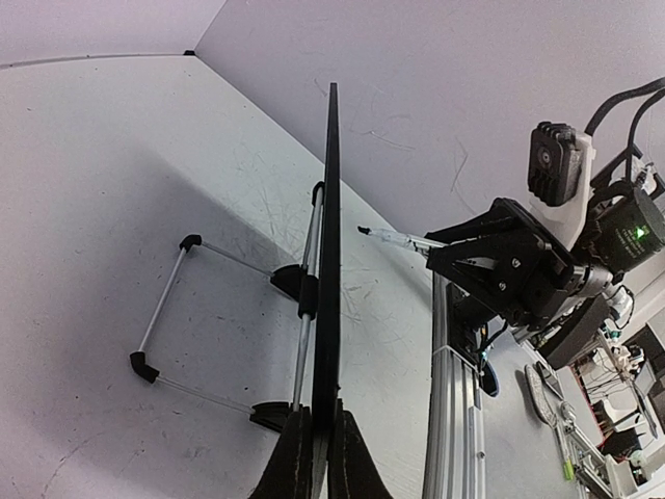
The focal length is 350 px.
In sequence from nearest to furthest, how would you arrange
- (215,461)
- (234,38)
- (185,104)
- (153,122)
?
(215,461) → (153,122) → (185,104) → (234,38)

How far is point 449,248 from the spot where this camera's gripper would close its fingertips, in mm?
168

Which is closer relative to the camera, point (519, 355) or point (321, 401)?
point (321, 401)

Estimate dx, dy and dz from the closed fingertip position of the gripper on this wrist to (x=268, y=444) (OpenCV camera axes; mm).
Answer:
(-44, 108, 155)

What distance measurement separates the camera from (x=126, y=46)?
0.518 m

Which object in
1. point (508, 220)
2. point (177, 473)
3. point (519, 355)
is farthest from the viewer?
point (519, 355)

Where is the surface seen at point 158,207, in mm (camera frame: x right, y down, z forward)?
(-172, -37, 341)

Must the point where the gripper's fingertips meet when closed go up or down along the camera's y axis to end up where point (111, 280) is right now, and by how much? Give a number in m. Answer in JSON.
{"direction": "up", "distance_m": 0.021}

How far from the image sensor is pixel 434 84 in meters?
0.628

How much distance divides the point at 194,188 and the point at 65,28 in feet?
1.148

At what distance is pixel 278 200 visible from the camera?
1.669 ft

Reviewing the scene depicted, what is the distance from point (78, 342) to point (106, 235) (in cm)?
10.8

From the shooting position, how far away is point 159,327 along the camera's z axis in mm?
256

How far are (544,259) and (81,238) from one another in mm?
369

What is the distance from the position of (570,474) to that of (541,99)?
0.795 metres

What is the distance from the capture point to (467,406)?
443 millimetres

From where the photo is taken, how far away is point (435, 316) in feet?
1.922

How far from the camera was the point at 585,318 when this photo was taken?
1.008 meters

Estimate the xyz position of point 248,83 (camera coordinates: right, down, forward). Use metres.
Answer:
(-0.166, -0.353, 0.719)

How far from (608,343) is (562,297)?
3122mm

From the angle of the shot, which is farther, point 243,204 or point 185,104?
point 185,104

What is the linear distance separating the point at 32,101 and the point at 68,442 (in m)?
0.371

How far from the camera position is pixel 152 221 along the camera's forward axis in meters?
0.323

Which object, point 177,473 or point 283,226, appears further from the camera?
point 283,226

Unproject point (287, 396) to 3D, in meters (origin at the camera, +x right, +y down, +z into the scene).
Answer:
(-0.032, 0.136, 0.294)

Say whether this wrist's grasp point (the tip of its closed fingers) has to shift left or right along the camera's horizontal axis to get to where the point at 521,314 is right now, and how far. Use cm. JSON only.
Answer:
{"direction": "right", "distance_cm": 14.7}

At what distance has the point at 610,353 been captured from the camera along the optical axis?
2122 millimetres
